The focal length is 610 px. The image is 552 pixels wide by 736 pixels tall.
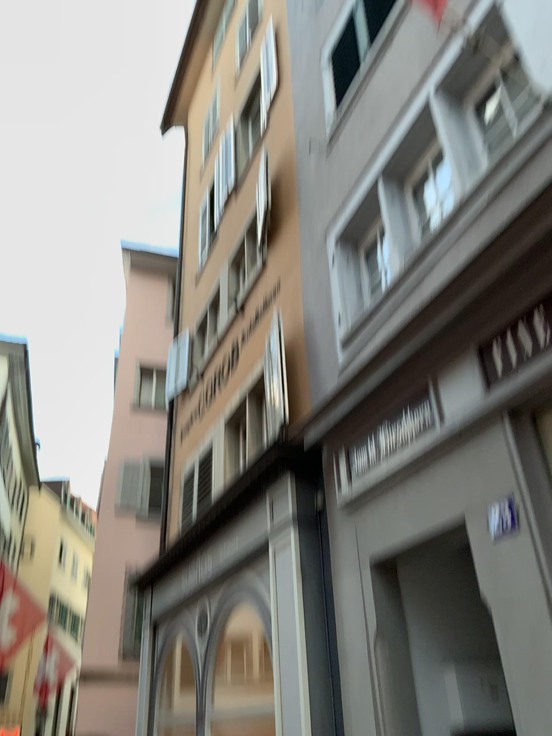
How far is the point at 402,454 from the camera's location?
12.7 feet

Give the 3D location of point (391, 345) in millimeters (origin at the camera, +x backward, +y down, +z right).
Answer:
(-3613, -91, 686)

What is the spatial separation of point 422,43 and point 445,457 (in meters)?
2.94

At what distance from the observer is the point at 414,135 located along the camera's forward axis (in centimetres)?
454

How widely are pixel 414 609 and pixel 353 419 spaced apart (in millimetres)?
1346

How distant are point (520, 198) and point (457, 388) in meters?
1.06

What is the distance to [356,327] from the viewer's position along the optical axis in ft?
15.6

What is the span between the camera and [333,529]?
472 centimetres

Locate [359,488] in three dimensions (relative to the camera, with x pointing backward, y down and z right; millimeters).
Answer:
(-4344, 910, 601)

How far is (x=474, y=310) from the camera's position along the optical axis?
3262 mm

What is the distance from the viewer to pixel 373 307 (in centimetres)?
452

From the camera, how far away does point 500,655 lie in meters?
2.86

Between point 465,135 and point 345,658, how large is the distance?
3.68 meters

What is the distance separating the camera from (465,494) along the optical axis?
3.33 meters

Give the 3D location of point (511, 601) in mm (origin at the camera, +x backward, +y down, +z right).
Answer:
(-2889, 1134, 1119)

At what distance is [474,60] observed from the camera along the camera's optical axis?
4020 millimetres

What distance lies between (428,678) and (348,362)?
2199 millimetres

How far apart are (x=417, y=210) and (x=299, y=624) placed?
327 centimetres
